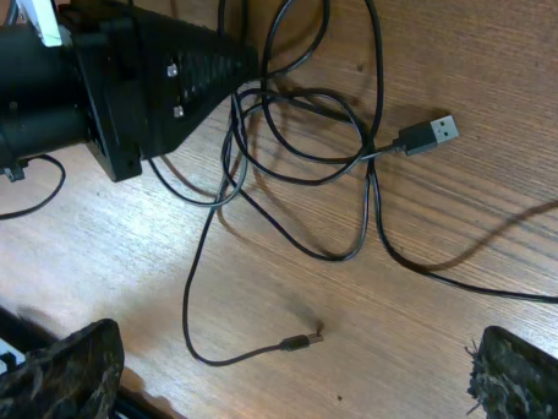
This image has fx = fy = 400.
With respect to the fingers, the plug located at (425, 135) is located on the right.
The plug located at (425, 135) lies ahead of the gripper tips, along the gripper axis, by six inches.
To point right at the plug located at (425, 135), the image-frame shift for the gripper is up.
